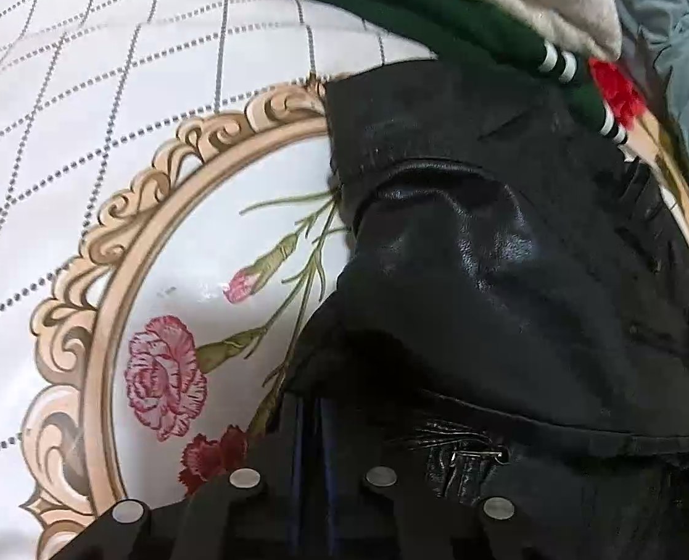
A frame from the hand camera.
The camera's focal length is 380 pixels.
jacket pixel:
(521, 280)
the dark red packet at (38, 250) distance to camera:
Dark red packet not found.
the spot at pixel (469, 378) or the spot at pixel (529, 72) farther away:
The spot at pixel (529, 72).
